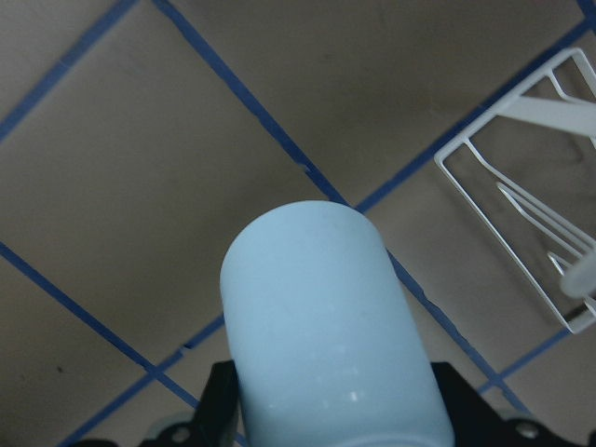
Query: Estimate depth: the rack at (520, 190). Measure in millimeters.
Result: 369 millimeters
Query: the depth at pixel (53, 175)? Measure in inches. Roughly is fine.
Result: 14 inches
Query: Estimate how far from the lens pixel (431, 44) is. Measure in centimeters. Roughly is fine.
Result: 33 centimeters
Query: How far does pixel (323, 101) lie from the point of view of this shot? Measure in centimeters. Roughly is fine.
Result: 34 centimeters
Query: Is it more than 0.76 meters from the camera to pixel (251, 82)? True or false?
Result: false
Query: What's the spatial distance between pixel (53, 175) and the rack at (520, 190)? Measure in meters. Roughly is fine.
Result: 0.39 meters
